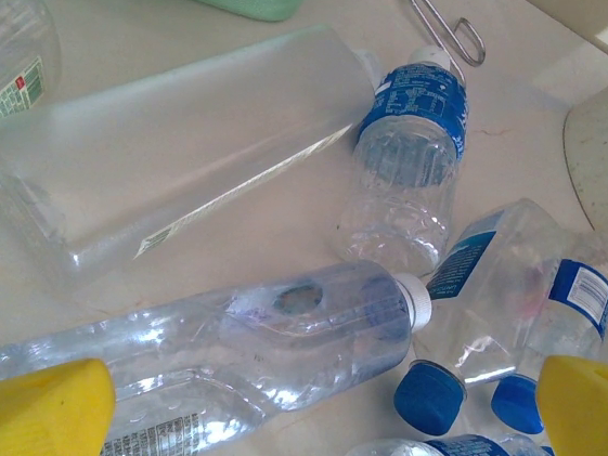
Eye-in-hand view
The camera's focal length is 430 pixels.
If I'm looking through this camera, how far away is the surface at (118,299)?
182 mm.
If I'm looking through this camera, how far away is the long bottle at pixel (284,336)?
161 mm.
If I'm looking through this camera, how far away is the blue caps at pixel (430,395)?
203 mm.
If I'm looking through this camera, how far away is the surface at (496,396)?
248 mm.
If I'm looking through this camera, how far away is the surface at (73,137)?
146 mm.
